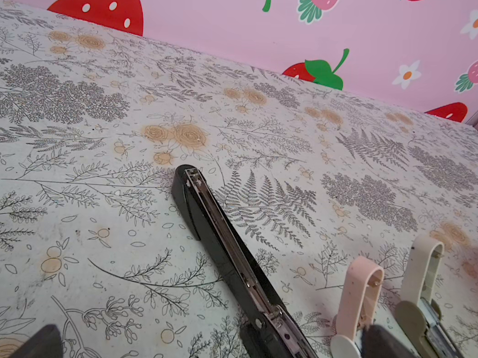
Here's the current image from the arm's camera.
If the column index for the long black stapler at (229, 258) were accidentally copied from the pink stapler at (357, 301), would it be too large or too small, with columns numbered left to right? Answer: too large
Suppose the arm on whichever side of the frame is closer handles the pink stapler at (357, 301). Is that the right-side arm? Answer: yes
